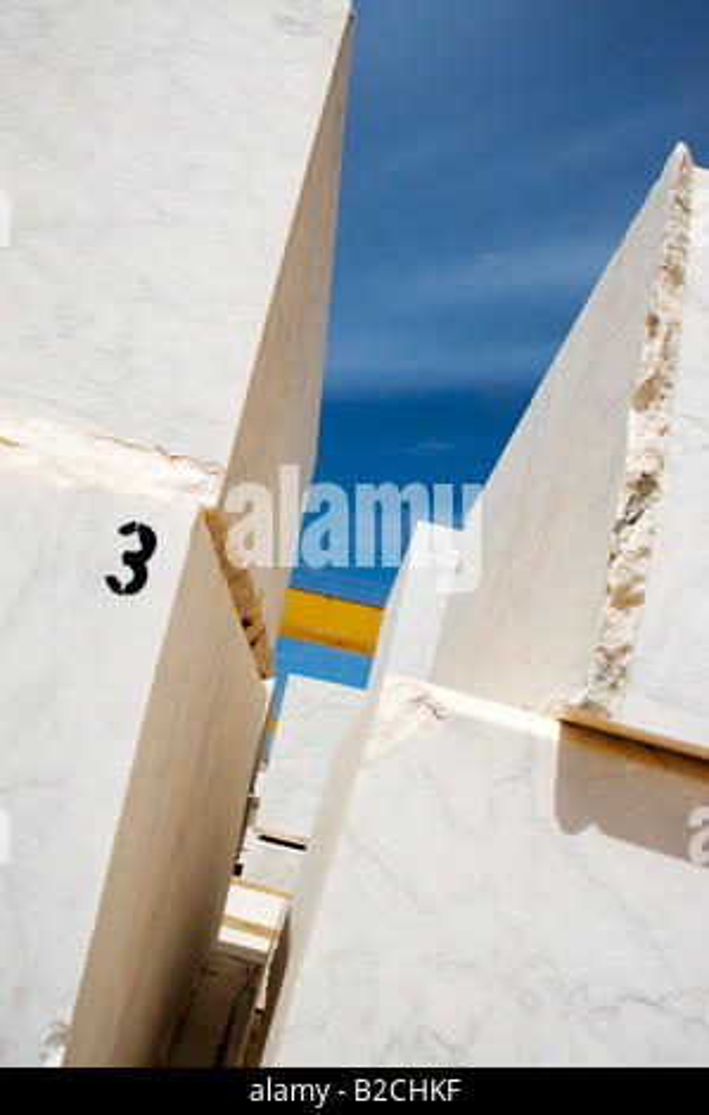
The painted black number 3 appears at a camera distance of 1.69 m.
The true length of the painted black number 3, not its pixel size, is 0.14 m.
